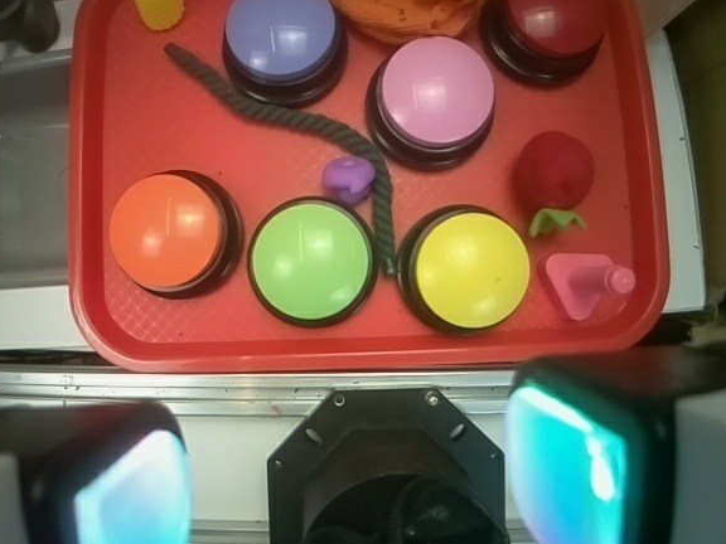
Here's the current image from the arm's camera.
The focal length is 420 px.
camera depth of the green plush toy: not visible
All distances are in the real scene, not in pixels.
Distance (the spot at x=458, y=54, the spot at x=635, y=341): 22 centimeters
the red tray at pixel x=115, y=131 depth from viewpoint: 29 centimeters
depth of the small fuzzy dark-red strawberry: 25 centimeters
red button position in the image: x=556, y=13
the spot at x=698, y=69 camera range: 28 centimeters
